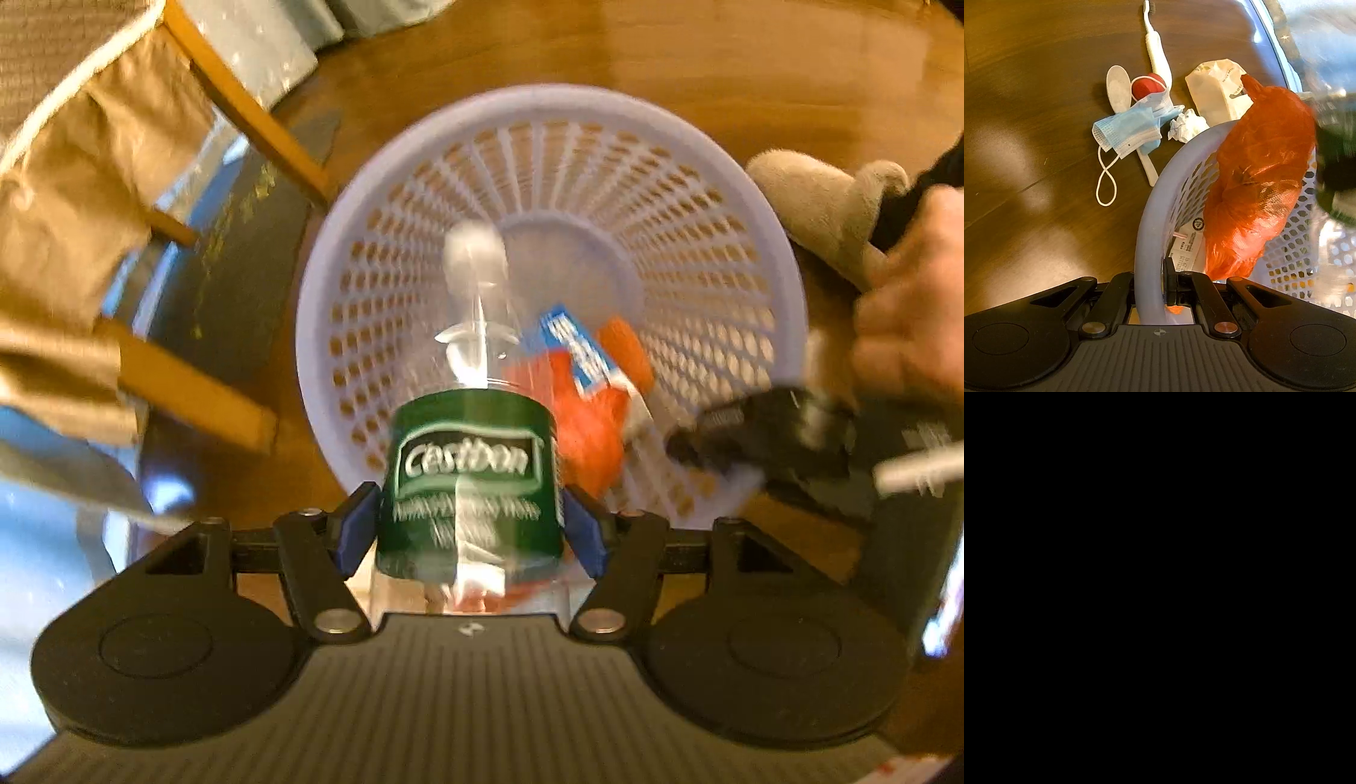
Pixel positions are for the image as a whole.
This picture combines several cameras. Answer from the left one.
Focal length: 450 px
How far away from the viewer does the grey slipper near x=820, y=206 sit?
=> Looks like 0.294 m.
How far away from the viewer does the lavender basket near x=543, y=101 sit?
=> Looks like 0.152 m.
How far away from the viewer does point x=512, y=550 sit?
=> Looks like 0.110 m.
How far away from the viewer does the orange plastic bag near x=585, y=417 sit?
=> Looks like 0.244 m.
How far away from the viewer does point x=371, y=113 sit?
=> Looks like 0.725 m.
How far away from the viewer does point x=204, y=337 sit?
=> Looks like 0.614 m.
